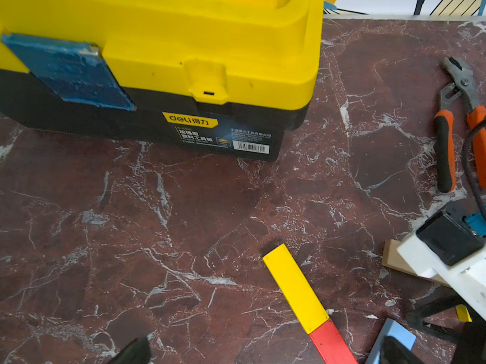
Input: How far must the fingertips go to be at the toolbox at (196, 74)?
Output: 6.5 inches, roughly.
Input: Is the gap between the fingertips and the joined yellow bar at (304, 303) smaller than 20 inches? Return a boolean.
Output: True
